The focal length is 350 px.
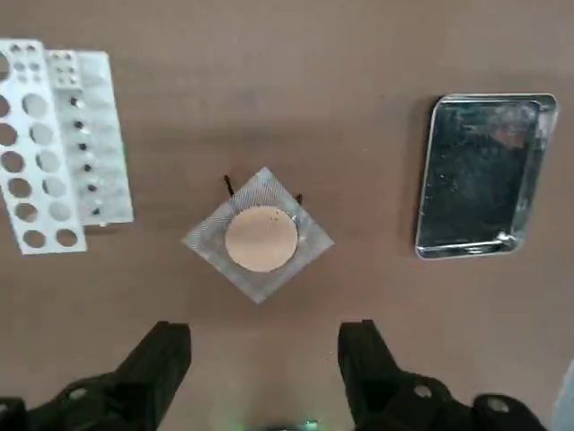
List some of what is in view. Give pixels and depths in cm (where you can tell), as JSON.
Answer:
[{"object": "white test-tube rack", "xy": [55, 144], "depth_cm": 36.0}, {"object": "grey mesh", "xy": [261, 192]}, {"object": "steel tray", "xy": [484, 174], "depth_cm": 56.0}]

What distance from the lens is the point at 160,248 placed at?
20.39 inches

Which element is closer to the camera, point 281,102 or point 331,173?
point 281,102

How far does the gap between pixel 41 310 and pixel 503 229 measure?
767mm

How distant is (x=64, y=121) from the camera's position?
1.422ft

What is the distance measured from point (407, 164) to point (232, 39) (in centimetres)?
30.7

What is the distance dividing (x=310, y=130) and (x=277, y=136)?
0.048 meters

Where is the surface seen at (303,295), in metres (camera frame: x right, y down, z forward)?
(0.027, 0.136, 0.586)

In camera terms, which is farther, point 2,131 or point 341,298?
point 341,298

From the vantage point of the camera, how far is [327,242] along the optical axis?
1.367 feet

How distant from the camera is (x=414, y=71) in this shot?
1.594ft

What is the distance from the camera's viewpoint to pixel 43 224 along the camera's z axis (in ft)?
1.272

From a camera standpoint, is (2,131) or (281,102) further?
(281,102)

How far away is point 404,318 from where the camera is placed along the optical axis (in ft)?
2.096

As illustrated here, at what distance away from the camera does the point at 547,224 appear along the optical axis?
2.012 ft

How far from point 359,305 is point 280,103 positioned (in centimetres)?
36.8

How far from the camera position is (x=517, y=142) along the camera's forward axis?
21.58 inches

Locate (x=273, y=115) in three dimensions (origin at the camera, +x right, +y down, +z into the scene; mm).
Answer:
(-18, -137, 477)
